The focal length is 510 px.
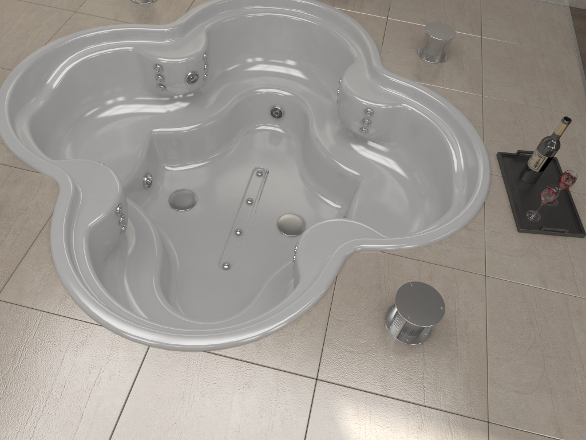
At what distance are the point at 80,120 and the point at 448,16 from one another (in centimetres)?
201

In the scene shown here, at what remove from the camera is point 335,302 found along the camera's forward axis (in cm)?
163

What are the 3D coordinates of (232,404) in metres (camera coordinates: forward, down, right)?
(1.41, 0.51, -0.17)

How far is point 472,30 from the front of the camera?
269 centimetres

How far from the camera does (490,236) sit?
6.07 feet

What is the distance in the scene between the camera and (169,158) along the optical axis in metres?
2.74

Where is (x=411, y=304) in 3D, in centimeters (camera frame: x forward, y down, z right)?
(150, 25, 35)

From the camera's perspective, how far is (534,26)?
109 inches

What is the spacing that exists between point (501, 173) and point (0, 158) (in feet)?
6.35

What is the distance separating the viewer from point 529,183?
6.62ft

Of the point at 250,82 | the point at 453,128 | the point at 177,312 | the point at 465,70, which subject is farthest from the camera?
the point at 250,82

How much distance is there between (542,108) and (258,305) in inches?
61.9

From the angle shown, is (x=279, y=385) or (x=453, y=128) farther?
(x=453, y=128)

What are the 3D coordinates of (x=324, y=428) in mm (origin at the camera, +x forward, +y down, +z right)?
(1393, 572, 86)

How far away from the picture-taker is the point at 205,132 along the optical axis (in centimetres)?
269

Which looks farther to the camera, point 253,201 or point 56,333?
point 253,201

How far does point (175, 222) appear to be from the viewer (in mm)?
2557

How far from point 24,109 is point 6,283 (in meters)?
0.95

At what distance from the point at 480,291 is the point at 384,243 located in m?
0.35

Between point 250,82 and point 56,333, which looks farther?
point 250,82

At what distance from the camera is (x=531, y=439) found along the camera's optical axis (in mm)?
1422

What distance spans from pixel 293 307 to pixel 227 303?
0.79 m

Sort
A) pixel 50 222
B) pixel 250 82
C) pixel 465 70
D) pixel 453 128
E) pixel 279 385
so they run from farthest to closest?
1. pixel 250 82
2. pixel 465 70
3. pixel 453 128
4. pixel 50 222
5. pixel 279 385
